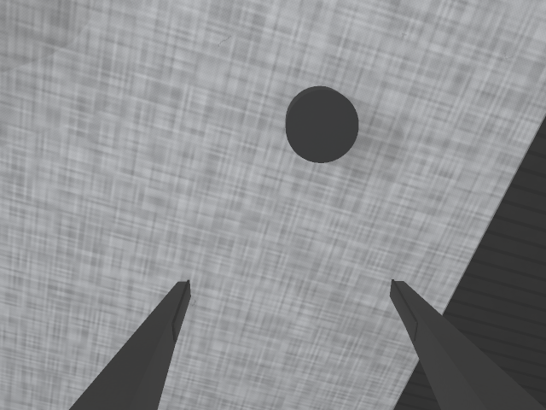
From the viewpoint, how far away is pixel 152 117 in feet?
0.620

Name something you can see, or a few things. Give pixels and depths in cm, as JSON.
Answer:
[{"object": "cap", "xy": [321, 125], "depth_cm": 16.7}]

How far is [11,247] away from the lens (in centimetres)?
21.5

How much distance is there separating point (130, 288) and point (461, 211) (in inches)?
7.12

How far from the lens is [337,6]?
0.558ft

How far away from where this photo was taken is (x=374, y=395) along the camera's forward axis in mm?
244

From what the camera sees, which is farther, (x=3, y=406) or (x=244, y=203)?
(x=3, y=406)

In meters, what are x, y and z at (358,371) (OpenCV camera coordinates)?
(0.051, 0.099, 0.238)

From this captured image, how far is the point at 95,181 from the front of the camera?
201mm

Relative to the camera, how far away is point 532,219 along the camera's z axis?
2.814 feet

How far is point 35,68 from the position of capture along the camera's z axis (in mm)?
183

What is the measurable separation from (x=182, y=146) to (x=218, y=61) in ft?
0.141

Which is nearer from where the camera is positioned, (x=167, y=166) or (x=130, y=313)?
(x=167, y=166)

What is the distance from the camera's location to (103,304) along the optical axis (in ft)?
0.743

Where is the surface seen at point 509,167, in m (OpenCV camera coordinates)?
(0.114, -0.018, 0.192)

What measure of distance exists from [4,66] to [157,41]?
0.237 feet

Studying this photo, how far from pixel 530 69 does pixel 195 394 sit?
0.250 m

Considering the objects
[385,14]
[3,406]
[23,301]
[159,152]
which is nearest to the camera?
[385,14]
